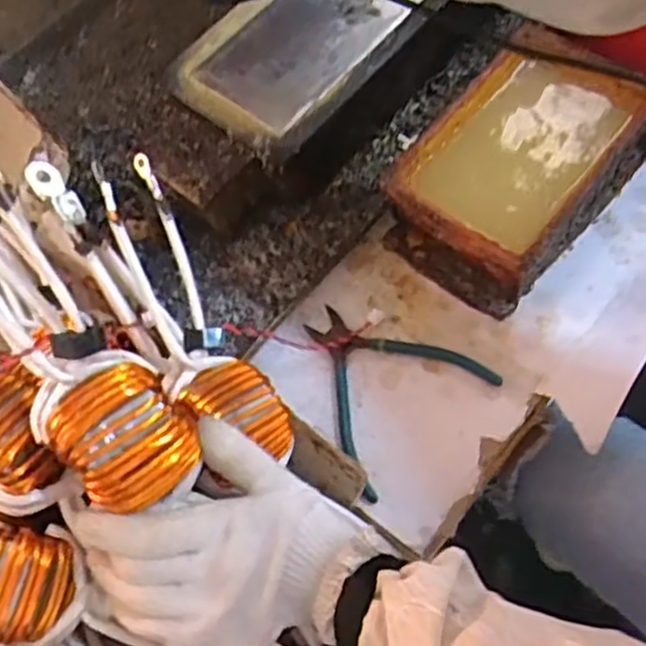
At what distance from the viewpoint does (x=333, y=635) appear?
0.431 meters

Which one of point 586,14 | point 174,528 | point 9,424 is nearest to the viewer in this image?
point 586,14

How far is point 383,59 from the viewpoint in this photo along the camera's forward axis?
56.1cm

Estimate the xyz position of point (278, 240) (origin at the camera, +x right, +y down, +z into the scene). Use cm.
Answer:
(-3.6, -7.1, 61.1)

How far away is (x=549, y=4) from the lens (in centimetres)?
31.4

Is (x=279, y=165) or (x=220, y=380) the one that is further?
(x=279, y=165)

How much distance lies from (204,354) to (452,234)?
0.195 meters

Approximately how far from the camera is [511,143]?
56.5cm

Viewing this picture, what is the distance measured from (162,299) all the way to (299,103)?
19.6 centimetres

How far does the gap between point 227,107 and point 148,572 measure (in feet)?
1.118

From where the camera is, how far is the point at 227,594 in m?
0.425

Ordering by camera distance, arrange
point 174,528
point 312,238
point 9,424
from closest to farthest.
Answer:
point 174,528 → point 9,424 → point 312,238

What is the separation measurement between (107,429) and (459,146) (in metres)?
0.343

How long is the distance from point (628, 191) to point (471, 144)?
14.2cm

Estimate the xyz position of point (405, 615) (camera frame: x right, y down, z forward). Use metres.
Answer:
(0.043, 0.149, 0.369)

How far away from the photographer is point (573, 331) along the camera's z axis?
0.531 meters

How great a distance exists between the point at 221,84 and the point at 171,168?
0.080 m

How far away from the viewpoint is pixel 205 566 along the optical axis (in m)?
0.428

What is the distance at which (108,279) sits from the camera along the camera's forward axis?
0.526 m

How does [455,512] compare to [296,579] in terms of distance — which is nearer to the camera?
[296,579]

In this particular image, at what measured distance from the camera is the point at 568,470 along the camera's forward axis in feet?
1.754

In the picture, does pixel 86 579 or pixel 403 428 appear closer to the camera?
pixel 86 579

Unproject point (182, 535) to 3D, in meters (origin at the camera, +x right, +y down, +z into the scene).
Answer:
(-0.078, 0.120, 0.424)
